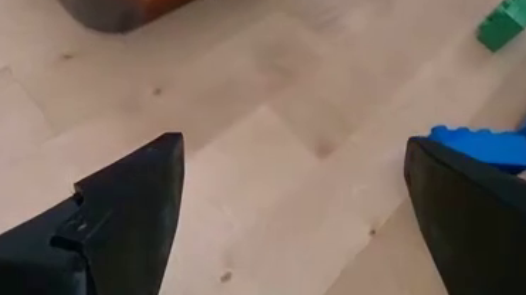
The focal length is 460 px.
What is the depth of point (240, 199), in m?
0.239
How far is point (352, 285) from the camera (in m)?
0.233
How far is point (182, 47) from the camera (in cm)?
27.7
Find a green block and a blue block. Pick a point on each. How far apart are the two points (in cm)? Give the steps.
Green block: at (519, 9), depth ≈ 34.1 cm
Blue block: at (499, 149), depth ≈ 26.7 cm
Offset across the image ≈ 10.9 cm
Depth offset = 34.1 - 26.7 = 7.4 cm
Total distance = √(offset across the image² + depth offset²) = √(10.9² + 7.4²) = 13.2 cm
